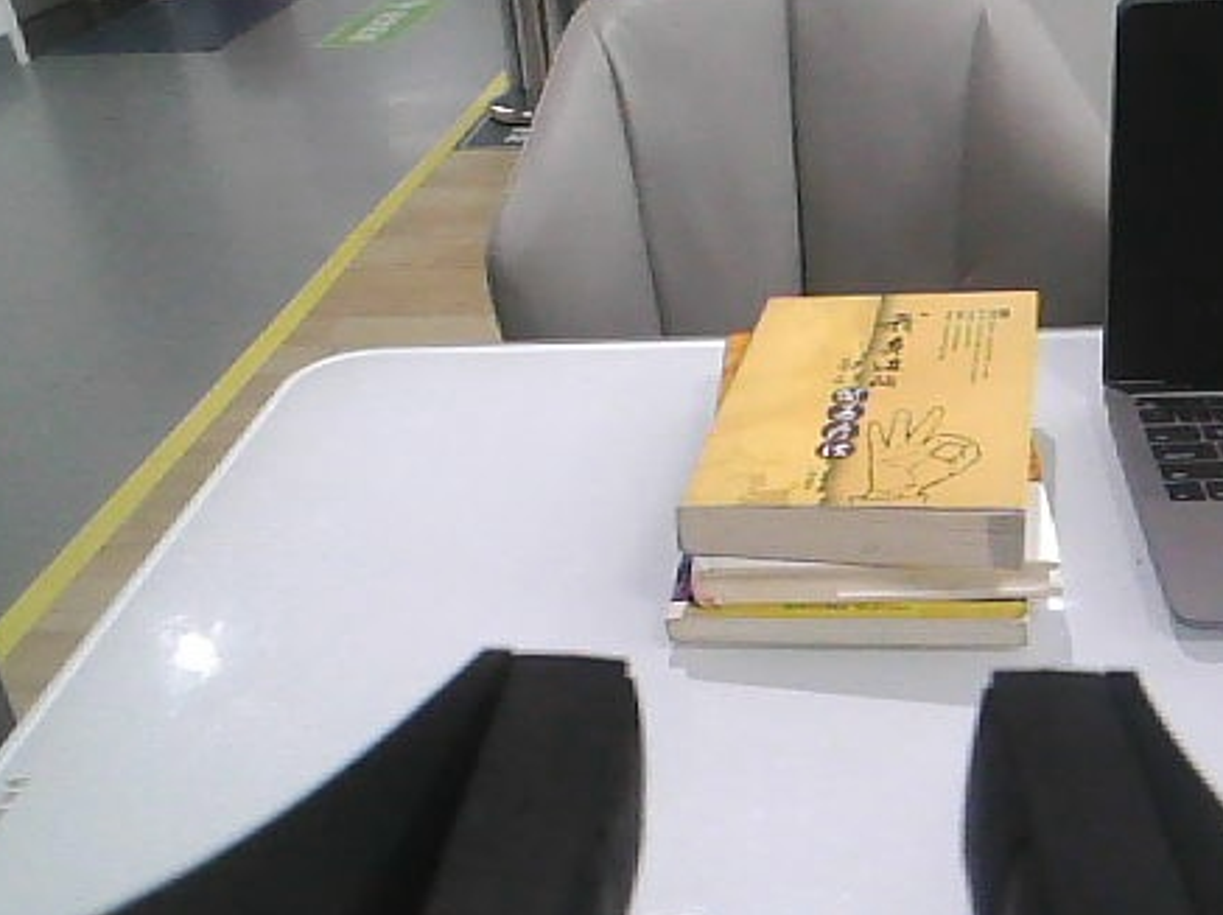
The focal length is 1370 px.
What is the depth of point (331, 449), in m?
0.754
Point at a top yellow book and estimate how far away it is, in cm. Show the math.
Location: (866, 443)
Edges: (714, 422), (1027, 430)
Apparent span = √((1027 - 714)² + (430 - 422)²) = 313 px
Actual span ≈ 14.3 cm
Depth = focal length · actual span / apparent span = 1370 · 14.3 / 313 = 62.6 cm
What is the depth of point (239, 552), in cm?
67.1
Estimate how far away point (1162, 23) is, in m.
0.688
